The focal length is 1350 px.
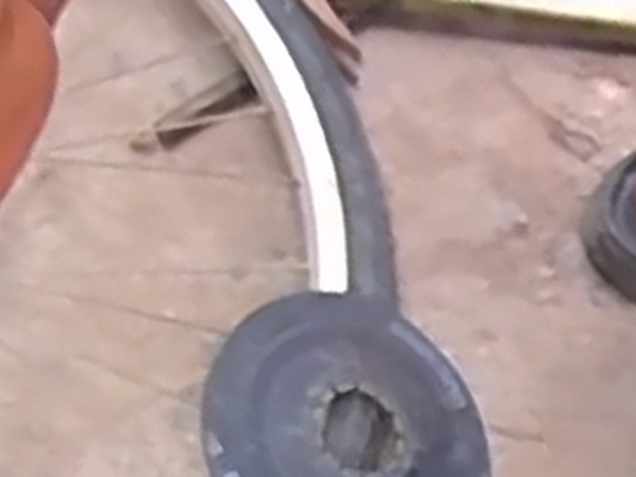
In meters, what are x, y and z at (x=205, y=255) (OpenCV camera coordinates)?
(-0.054, 0.008, 0.650)

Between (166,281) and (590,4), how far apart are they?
0.280 m

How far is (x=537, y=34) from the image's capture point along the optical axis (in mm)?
729

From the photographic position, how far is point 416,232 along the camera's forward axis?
2.128ft

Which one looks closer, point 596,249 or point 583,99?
point 596,249

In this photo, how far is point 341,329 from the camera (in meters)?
0.580

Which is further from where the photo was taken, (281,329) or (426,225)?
(426,225)

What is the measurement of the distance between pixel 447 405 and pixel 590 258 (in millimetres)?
115

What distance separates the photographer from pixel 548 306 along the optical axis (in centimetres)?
64.0

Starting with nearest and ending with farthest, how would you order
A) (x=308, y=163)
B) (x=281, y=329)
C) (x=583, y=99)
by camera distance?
(x=281, y=329)
(x=308, y=163)
(x=583, y=99)

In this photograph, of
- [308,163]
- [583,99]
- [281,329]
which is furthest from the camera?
[583,99]

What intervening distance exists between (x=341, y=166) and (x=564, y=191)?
0.119 meters

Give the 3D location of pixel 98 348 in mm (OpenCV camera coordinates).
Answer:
(-101, 51, 612)

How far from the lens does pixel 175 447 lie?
593 millimetres

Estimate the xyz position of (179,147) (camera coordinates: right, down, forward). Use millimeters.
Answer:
(-70, -46, 685)

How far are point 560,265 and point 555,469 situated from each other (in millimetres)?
108

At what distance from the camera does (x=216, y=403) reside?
21.29 inches

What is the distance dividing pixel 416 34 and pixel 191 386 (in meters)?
0.235

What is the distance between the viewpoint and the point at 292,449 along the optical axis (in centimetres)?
54.5

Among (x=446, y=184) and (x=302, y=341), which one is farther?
(x=446, y=184)

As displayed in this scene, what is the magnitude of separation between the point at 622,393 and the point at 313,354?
0.149 meters

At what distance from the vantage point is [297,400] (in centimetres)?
55.6

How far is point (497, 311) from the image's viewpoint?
636 mm
